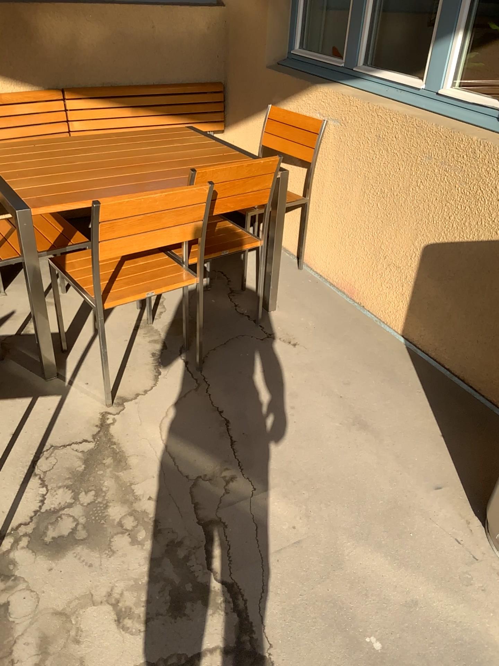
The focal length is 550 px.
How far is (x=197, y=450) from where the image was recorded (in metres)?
2.04

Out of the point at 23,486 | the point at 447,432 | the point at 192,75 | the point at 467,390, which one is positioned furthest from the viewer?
the point at 192,75

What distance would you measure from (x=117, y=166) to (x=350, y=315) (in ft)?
4.53

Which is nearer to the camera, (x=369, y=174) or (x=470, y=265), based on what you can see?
(x=470, y=265)

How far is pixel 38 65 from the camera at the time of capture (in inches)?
127

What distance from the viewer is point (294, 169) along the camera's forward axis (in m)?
3.27

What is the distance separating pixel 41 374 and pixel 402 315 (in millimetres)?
1699

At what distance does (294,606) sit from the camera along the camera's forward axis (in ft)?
5.07

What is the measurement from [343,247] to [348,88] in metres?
0.80

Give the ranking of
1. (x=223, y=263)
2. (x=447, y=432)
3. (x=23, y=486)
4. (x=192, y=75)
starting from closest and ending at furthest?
(x=23, y=486), (x=447, y=432), (x=223, y=263), (x=192, y=75)

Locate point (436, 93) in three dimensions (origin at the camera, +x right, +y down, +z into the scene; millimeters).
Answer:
(821, -1046, 2447)

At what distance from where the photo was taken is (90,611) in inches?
59.0

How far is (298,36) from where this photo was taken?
3.25 metres

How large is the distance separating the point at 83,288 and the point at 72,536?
0.97 meters

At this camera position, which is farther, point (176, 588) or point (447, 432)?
point (447, 432)

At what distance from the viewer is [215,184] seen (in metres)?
2.16

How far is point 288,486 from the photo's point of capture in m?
1.92

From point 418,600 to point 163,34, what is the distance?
11.3ft

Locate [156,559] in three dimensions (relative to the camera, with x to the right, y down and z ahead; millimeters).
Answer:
(-280, 675, 1643)

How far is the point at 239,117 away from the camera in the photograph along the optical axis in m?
3.69

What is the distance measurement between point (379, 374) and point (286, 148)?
1452 millimetres

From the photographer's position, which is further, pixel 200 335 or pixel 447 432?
pixel 200 335

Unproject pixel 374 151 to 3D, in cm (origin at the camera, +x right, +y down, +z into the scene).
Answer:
(59, -87, 267)
